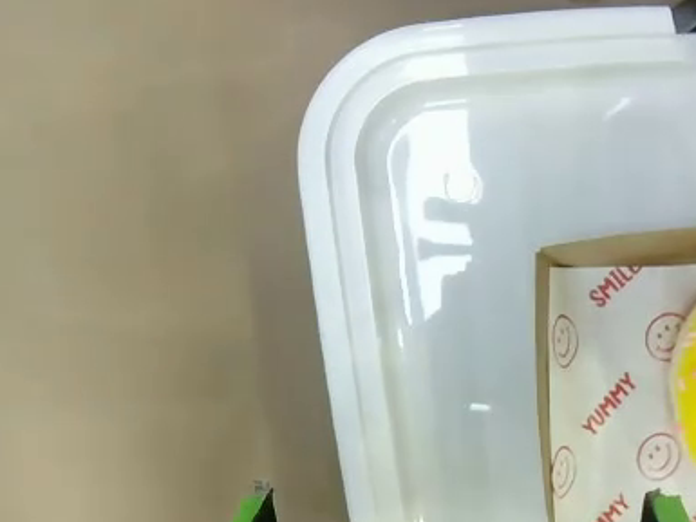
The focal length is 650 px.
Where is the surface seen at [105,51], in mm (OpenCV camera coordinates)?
(-103, -89, 255)

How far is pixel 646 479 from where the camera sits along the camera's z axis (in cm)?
21.2

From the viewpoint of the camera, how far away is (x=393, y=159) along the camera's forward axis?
0.719 ft

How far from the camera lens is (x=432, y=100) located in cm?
21.2

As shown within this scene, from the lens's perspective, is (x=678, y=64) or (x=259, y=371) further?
(x=259, y=371)

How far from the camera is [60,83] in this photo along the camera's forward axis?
261mm

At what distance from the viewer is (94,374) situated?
0.268 m

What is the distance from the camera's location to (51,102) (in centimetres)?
26.2

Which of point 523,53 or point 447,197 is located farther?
point 447,197

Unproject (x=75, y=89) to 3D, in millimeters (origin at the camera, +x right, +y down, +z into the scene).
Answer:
(-118, -75, 259)

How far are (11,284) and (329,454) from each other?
16.3 centimetres

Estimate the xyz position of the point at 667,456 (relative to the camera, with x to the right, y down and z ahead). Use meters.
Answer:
(0.116, 0.070, 0.211)

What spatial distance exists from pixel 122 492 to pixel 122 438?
0.027 m

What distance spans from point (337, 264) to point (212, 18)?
11.3 cm

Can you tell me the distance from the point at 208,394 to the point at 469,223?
0.124 m

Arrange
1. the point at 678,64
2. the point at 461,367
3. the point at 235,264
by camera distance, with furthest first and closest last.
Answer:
the point at 235,264, the point at 461,367, the point at 678,64

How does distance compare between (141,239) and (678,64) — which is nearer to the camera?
(678,64)

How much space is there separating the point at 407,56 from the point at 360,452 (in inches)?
5.22

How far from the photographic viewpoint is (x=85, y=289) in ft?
0.870

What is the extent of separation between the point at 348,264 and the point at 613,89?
0.107 metres

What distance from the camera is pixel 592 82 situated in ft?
0.666

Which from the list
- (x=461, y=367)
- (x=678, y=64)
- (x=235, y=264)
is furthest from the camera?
(x=235, y=264)

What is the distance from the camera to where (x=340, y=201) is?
21.5 centimetres
